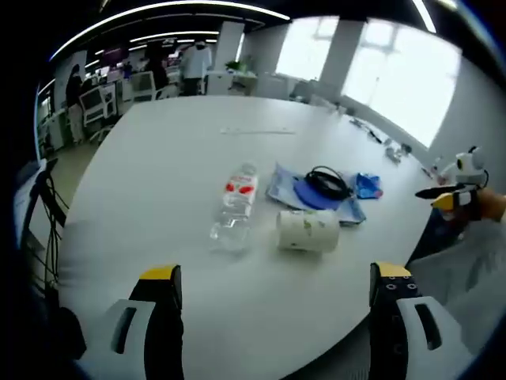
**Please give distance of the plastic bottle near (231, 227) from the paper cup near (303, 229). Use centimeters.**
9.5

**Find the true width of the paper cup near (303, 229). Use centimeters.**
5.5

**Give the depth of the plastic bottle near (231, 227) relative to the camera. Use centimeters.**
21.0

